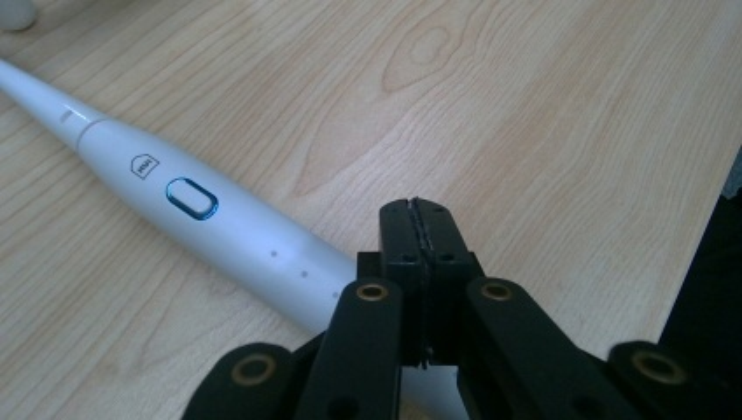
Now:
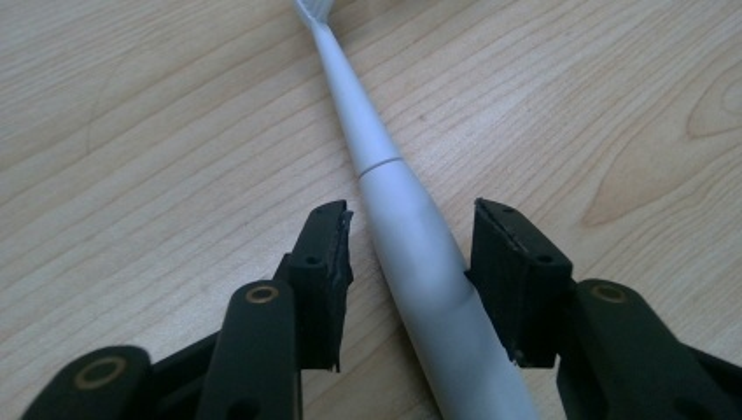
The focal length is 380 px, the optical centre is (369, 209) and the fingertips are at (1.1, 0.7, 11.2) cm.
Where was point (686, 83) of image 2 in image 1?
[376, 47]
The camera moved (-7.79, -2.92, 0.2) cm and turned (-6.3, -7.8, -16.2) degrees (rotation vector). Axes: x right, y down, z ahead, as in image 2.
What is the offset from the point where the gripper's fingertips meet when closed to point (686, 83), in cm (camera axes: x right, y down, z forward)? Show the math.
Same point in image 1: (376, 47)
Lens distortion: small
With the camera's turn undone = (376, 47) rotated by (6.3, 7.8, 16.2) degrees = (484, 8)
Disparity in x = 484 - 686 = -202 px
Pixels from centre = 484 - 369 = 115 px
Depth = (focal length * move right - pixels from centre * move ahead) / disparity = (380 * (-7.79) - 115 * 0.2) / (-202) = (-2960.2 - 23) / (-202) = -2983.2 / (-202) = 14.8 cm
Right of the camera: about 12.5 cm
Down from the camera: about -5.0 cm
Offset = (right, down, depth) - fingertips = (12.5, -5.0, 14.8) - (1.1, 0.7, 11.2) = (11.4, -5.7, 3.6) cm
Between the fingers? no
